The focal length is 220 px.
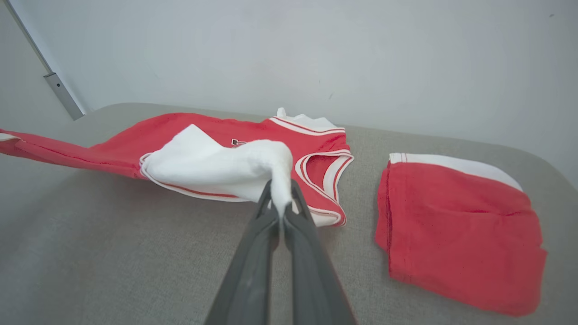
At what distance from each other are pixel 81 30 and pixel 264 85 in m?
0.656

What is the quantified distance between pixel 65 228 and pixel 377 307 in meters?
0.385

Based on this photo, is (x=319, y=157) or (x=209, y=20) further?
(x=209, y=20)

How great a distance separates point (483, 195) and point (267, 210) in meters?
0.249

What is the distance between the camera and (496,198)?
8.51 inches

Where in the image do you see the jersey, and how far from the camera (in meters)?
[135,130], 0.399 meters

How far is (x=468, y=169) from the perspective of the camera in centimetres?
23.3

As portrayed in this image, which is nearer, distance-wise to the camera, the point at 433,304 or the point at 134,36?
the point at 433,304

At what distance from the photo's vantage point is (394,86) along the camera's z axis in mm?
510

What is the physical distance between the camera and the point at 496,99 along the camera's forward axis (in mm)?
461

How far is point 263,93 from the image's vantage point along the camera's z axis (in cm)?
62.5

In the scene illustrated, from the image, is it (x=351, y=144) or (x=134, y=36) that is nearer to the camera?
(x=351, y=144)

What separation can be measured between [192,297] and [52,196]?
293 millimetres

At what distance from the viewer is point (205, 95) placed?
69.1 cm

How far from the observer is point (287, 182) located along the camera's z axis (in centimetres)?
9.4

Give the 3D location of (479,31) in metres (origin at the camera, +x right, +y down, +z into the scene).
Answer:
(0.365, -0.247, 0.402)

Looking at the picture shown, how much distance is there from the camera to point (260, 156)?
11.1 cm

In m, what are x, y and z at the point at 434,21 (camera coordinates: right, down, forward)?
(0.284, -0.271, 0.416)
